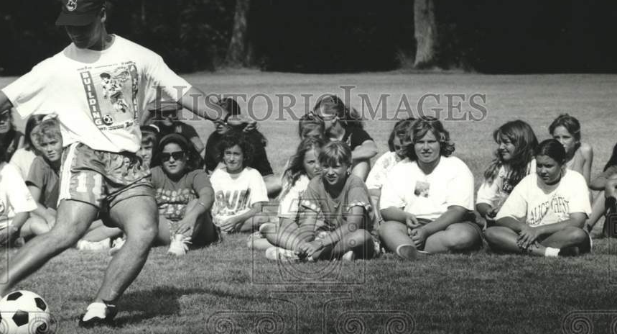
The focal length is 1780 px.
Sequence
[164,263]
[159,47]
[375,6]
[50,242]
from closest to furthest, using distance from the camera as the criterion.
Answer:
[50,242]
[164,263]
[375,6]
[159,47]

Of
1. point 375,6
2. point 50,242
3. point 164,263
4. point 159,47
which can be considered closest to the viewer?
point 50,242

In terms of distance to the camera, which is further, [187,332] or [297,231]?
[297,231]

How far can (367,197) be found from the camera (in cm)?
1265

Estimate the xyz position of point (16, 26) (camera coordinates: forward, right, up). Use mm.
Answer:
(28268, -4647, 2232)

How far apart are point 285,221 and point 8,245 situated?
220 centimetres

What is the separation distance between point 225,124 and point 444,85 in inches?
451

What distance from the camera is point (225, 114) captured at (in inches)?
380

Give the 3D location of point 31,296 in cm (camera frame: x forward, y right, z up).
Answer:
(904, -141, -66)

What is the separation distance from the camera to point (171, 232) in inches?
532

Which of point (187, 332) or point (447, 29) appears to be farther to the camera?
point (447, 29)

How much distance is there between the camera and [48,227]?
45.4 ft

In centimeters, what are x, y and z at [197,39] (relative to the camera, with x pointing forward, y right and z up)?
(2527, -157, 181)

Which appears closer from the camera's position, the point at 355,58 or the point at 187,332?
the point at 187,332

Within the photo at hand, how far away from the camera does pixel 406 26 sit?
20.6 meters

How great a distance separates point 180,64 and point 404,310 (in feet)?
51.5

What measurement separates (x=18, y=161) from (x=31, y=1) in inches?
560

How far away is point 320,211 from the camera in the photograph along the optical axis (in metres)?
12.8

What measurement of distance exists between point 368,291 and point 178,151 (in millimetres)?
3635

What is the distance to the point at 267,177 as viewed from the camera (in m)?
16.0

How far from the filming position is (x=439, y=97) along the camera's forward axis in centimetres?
2204

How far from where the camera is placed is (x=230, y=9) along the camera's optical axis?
2323 cm

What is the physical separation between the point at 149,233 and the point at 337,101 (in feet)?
19.6
